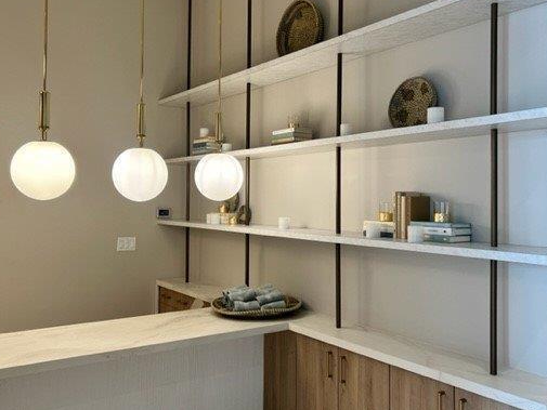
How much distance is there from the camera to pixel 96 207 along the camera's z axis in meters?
4.05

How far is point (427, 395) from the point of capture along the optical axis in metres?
2.18

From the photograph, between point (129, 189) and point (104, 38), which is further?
point (104, 38)

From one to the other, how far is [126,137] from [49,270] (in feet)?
3.97

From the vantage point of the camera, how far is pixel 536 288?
2120 mm

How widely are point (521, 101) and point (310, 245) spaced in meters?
1.49

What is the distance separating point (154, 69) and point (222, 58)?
685mm

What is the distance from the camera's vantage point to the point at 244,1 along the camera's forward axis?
3824 mm

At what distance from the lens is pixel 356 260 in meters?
2.91

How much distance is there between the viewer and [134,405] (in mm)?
2594

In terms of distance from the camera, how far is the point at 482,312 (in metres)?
2.30

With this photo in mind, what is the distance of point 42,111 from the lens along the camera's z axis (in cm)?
184

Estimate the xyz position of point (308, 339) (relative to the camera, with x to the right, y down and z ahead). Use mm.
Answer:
(188, 731, 2794)

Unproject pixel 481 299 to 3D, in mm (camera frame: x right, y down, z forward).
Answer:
(925, 419, 2303)

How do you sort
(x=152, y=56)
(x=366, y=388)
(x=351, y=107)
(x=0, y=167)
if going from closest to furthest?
(x=366, y=388), (x=351, y=107), (x=0, y=167), (x=152, y=56)

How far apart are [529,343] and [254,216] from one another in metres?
2.04

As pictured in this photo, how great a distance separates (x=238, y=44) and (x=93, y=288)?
2.22 metres

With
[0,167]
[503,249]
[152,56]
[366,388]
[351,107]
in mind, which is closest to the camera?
[503,249]

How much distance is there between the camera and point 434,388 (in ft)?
7.07

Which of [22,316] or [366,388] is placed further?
[22,316]

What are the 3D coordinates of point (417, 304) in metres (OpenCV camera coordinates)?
(0.72, 0.50, 2.58)

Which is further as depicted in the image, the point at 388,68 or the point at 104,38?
the point at 104,38

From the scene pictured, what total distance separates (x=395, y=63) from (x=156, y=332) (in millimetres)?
1861
